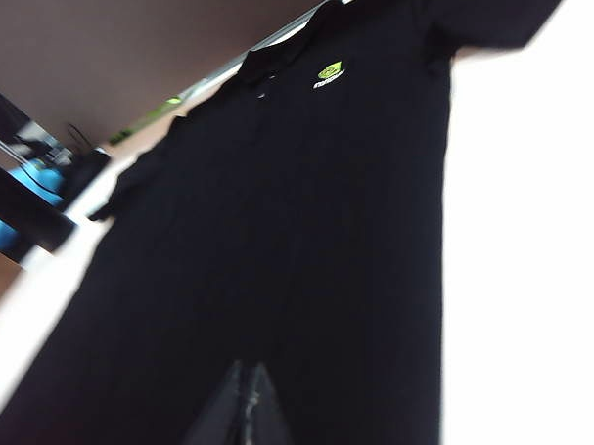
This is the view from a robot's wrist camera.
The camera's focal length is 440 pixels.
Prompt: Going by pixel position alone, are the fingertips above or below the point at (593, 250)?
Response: below

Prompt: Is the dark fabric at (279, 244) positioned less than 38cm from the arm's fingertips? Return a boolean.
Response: true

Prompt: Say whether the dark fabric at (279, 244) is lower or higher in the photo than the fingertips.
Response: higher

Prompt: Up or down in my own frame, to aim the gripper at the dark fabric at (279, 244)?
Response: down

